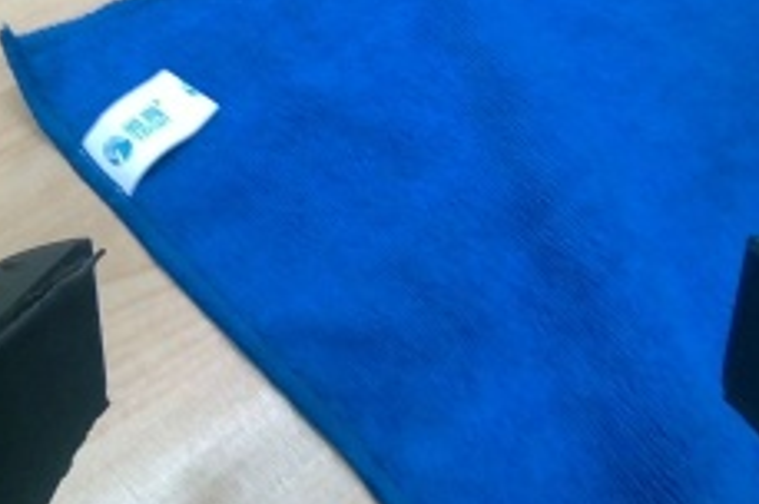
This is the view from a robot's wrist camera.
(1) Please determine how far apart the blue microfibre cloth @ (594, 54) and the small white tag @ (160, 114) are. (Unit: cm)
Solution: 12.8 centimetres
(2) how long is the small white tag @ (160, 114)
(Unit: cm)
Solution: 3.3 centimetres
